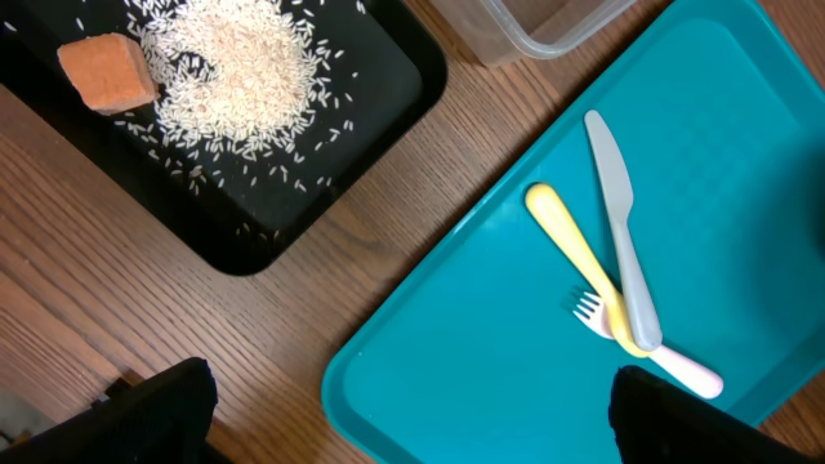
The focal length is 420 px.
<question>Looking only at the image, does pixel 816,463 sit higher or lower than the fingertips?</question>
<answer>lower</answer>
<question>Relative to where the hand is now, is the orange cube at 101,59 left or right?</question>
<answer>left</answer>
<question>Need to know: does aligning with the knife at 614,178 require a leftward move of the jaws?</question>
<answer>no</answer>
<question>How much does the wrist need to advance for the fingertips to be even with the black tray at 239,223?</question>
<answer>about 18.6 cm</answer>
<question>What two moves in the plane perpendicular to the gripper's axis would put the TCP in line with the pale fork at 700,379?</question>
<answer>right: 23.3 cm / down: 18.2 cm</answer>
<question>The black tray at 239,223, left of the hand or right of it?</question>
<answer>left</answer>
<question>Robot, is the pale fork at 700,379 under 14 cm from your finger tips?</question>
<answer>no</answer>
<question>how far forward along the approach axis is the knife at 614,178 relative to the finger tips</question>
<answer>about 21.4 cm</answer>
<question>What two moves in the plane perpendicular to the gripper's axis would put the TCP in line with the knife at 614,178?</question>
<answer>right: 14.3 cm / down: 2.4 cm</answer>
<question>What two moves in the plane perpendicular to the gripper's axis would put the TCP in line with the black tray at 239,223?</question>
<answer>left: 11.8 cm / down: 4.6 cm</answer>
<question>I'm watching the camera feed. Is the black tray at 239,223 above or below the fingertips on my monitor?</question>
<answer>above</answer>
